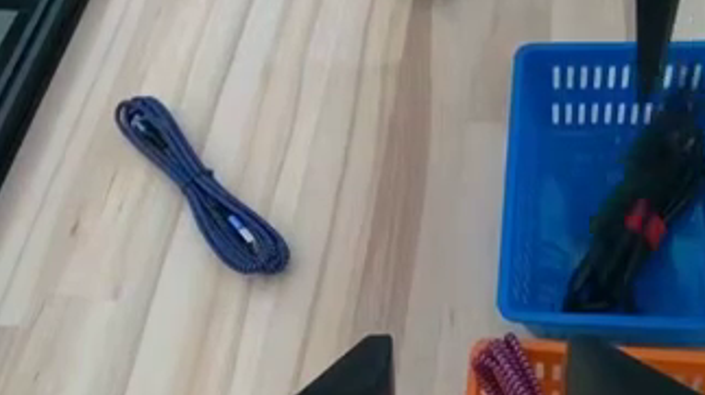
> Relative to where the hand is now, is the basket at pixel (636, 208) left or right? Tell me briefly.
It's right for the basket at pixel (636, 208).
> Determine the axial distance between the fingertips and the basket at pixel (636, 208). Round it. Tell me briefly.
Still 0.23 m.
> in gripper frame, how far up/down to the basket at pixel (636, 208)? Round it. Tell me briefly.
The gripper should go 0.04 m down.
